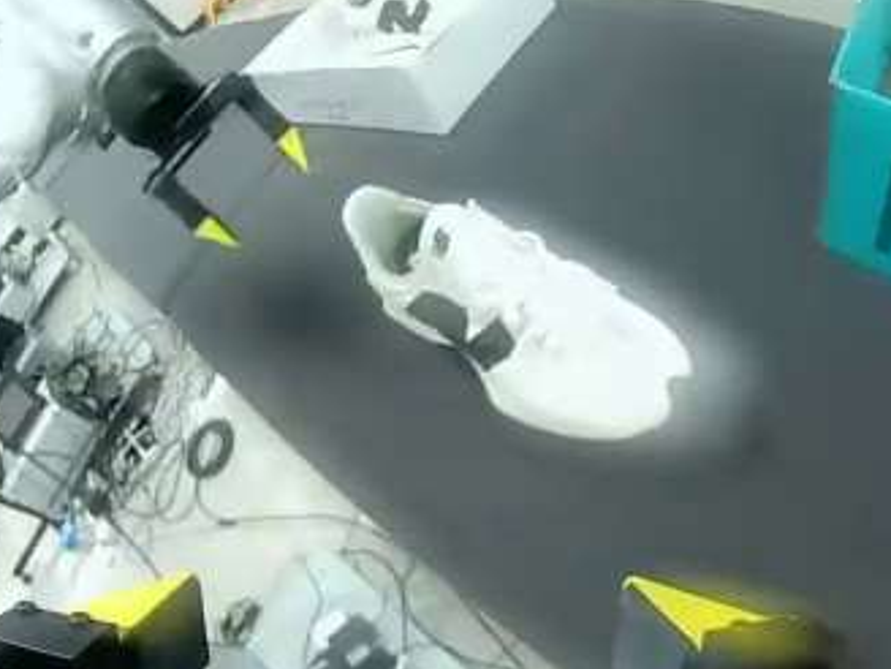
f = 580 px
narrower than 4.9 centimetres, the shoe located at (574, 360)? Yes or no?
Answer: No
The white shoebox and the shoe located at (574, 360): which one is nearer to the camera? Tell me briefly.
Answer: Should be the shoe.
